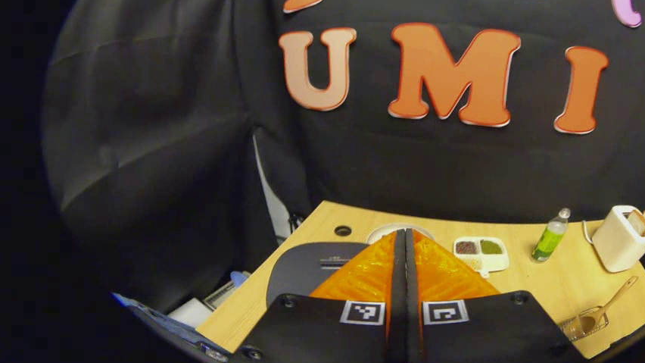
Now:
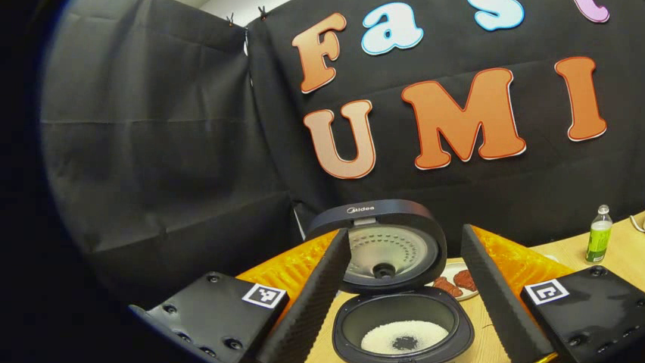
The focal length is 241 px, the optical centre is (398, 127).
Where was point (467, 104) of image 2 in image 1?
[461, 60]
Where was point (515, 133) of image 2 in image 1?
[502, 104]
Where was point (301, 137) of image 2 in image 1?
[273, 56]
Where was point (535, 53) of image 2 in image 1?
[551, 30]
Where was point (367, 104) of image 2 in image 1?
[351, 33]
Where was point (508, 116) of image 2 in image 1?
[501, 84]
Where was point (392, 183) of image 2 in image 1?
[358, 122]
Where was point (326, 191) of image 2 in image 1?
[289, 117]
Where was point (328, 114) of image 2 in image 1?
[306, 37]
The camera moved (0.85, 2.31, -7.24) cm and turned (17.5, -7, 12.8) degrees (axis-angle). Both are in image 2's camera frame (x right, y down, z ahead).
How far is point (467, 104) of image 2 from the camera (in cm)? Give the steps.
In image 1: (461, 60)
Lens distortion: too large to triangulate
Depth by eye ≈ 71.7 cm
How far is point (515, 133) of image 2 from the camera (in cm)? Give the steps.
In image 1: (502, 104)
Lens distortion: too large to triangulate
Depth by eye ≈ 66.1 cm
